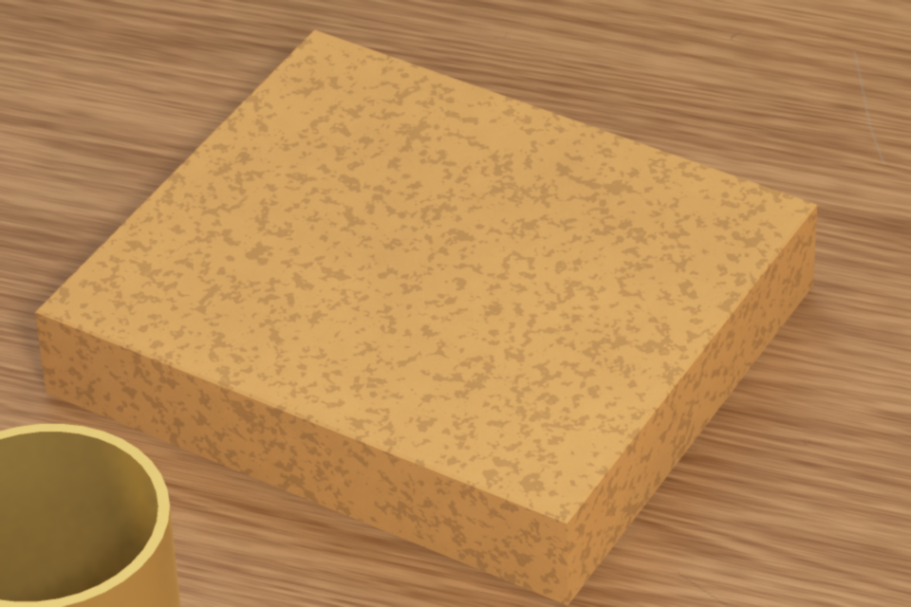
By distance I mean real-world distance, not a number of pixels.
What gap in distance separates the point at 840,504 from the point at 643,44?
0.227m

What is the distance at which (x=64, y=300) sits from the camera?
1104 mm

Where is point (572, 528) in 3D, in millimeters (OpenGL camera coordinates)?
(33, -64, -1035)

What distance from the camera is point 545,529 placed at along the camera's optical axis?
3.399 feet

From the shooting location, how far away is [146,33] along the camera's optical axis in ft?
4.125

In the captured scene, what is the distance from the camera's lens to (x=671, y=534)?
1.073 meters

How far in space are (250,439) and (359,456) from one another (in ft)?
0.130

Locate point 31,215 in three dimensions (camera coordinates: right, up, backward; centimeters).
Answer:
(-13.7, 2.8, -118.7)

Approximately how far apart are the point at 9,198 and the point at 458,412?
0.207 metres

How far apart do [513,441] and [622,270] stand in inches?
3.17

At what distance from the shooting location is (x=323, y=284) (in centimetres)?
110.6

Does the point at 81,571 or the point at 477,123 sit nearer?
the point at 81,571

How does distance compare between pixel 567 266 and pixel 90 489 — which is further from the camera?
pixel 567 266

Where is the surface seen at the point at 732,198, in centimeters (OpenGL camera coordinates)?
(8.5, 3.2, -113.1)

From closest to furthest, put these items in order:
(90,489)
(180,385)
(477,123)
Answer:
(90,489), (180,385), (477,123)

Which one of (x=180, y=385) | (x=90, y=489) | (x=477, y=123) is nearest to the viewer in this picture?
(x=90, y=489)

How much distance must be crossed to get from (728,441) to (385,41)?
0.738ft

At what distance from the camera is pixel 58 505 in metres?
1.015

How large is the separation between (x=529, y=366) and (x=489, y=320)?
24mm

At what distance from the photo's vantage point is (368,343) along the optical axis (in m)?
1.086

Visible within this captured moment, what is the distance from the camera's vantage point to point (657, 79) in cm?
123.1

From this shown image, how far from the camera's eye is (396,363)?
1.079 meters

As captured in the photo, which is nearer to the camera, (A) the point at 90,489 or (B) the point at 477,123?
(A) the point at 90,489
